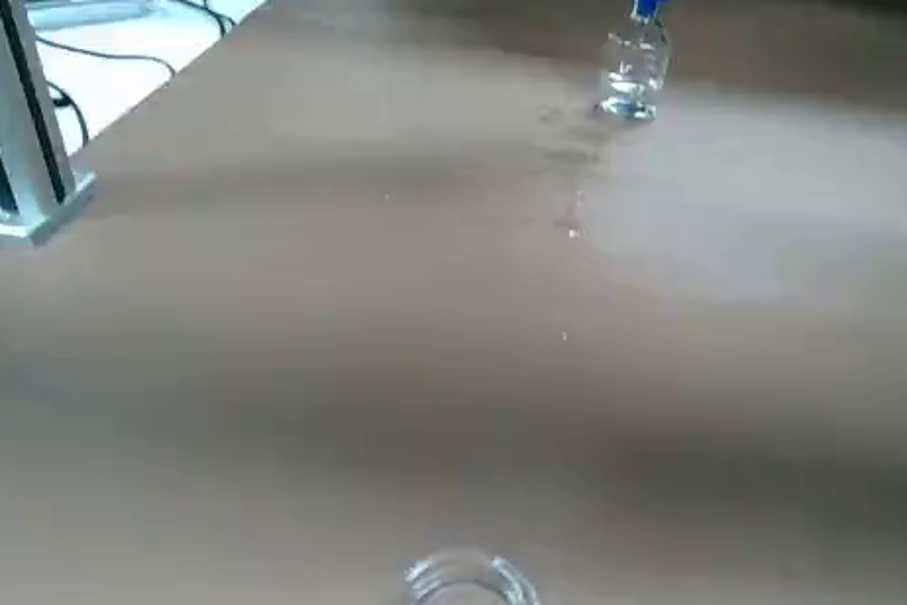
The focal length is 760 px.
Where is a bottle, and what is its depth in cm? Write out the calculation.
Location: (637, 48)
Opposite edges: (608, 44), (668, 52)
Size in the image = √((668 - 608)² + (52 - 44)²) = 61 px
Actual size ≈ 5.4 cm
Distance = focal length · actual size / size in the image = 760 · 5.4 / 61 = 67.3 cm
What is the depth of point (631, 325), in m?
0.438
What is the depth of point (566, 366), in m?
0.402
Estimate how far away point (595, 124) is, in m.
0.674
